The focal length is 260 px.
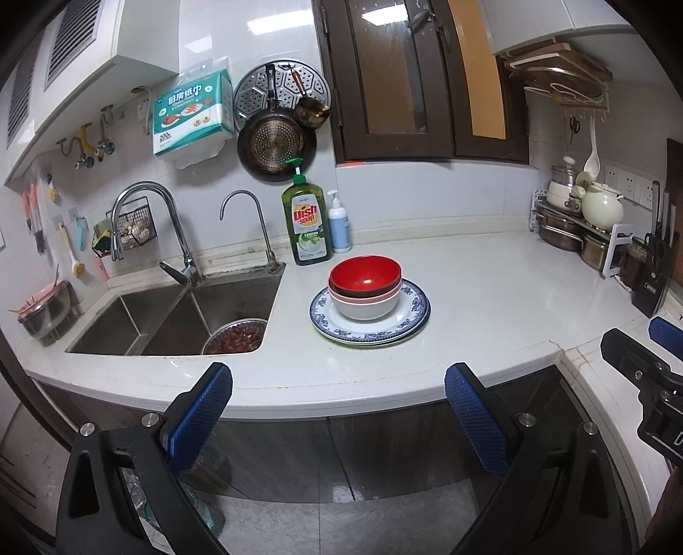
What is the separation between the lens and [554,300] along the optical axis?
424 mm

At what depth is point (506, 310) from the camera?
427 millimetres

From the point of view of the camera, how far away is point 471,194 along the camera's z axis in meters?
0.728

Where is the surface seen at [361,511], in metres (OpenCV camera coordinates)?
(0.083, 0.790, 0.684)

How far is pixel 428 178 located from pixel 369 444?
2.343 feet

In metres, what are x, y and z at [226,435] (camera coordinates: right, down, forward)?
(-0.208, 0.269, 0.399)

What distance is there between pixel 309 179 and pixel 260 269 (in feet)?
0.979

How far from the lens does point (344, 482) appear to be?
55.9cm

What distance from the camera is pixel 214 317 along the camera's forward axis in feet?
2.540

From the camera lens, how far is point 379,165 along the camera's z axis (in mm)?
687

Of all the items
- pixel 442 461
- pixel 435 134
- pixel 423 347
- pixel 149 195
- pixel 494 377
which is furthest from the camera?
pixel 149 195

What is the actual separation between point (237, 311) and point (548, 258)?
956 mm

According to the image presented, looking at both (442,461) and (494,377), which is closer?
(494,377)

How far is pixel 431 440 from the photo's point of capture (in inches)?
17.08

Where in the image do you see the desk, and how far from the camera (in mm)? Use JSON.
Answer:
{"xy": [490, 299], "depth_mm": 467}

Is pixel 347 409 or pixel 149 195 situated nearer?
pixel 347 409

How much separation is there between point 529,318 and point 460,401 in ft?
1.427

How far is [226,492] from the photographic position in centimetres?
67.1
